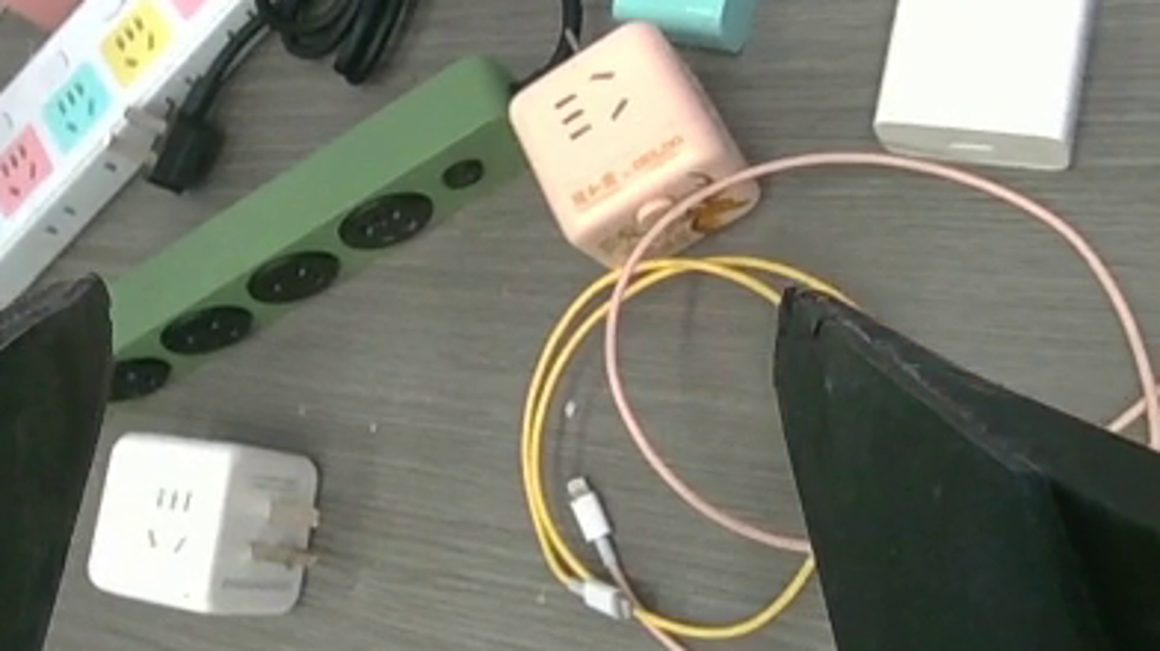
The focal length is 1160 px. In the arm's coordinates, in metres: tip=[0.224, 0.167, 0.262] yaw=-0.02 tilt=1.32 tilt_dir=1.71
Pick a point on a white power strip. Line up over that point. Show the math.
White power strip: at (72, 125)
Spot straight below the gripper: (863, 521)
Gap right in the picture ≈ -0.320 m
Gap up in the picture ≈ 0.187 m
Picture right, in the arm's axes = (cos(yaw), sin(yaw)) = (cos(-0.02), sin(-0.02)) = (1.000, -0.020)
Picture up, in the arm's axes = (-sin(yaw), cos(yaw)) = (0.020, 1.000)
Move = gap right × picture right + gap up × picture up = -0.320 × (1.000, -0.020) + 0.187 × (0.020, 1.000) = (-0.316, 0.193) m
Goal = tip + move = (0.224, 0.167) + (-0.316, 0.193) = (-0.092, 0.360) m
Length of the move = √((-0.316)² + 0.193²) = 0.370 m
Lined up before moving (within 0.02 m)? 0.370 ≥ 0.02, so no
